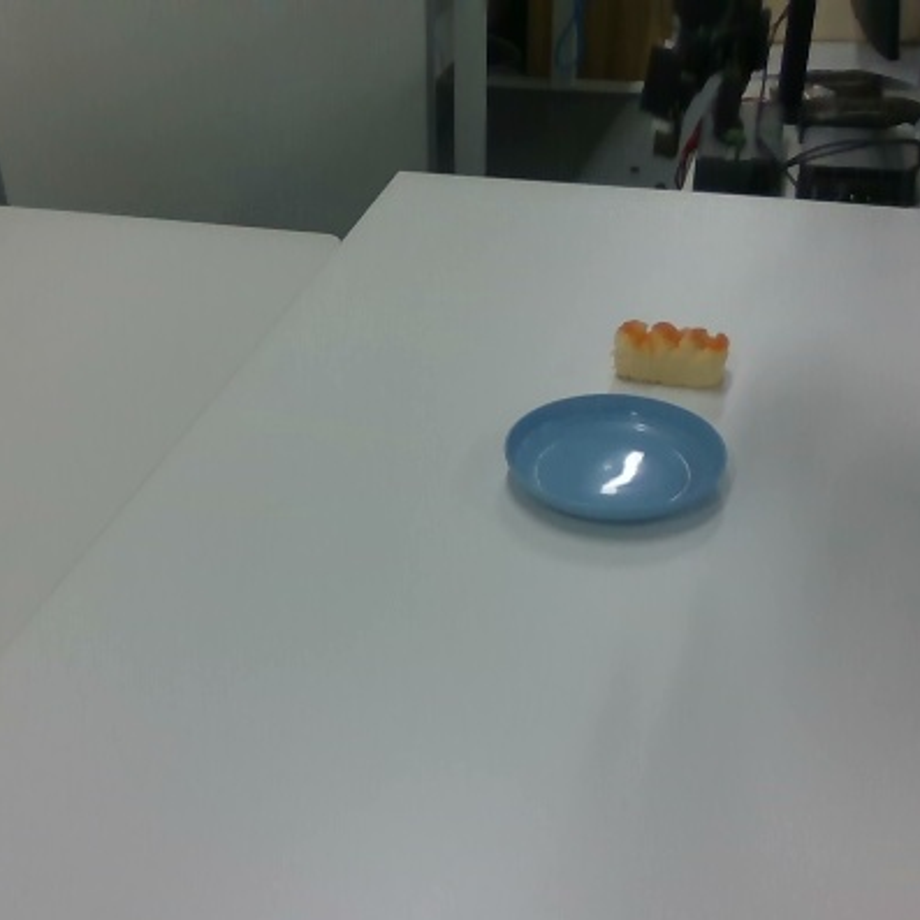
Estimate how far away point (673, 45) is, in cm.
116.9
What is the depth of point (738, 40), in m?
1.203
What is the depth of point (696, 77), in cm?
119.7
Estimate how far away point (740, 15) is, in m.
1.161
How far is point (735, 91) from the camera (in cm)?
126.5
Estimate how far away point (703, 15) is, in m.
1.164
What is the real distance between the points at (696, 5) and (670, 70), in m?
0.054
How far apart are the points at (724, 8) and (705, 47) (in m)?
0.039
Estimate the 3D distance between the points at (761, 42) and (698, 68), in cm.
9.1
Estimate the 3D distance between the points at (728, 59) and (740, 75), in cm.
3.0
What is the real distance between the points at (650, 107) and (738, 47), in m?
0.095
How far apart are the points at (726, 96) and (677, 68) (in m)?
0.125
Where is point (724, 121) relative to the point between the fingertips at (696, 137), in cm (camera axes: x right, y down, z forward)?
3.1, -2.1, 2.1
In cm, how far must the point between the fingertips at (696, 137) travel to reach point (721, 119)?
4.3
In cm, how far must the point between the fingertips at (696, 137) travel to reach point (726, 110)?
4.4
